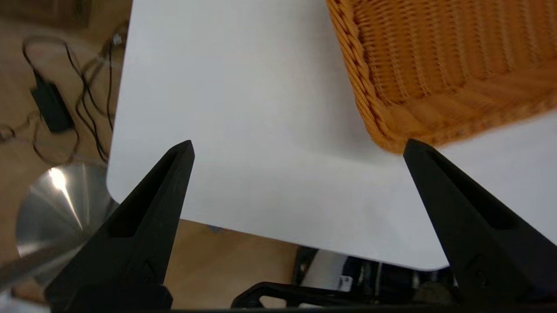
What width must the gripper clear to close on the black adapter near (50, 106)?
96 millimeters

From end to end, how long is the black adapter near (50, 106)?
261 millimeters

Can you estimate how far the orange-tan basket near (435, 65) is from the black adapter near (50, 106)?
1301 millimeters

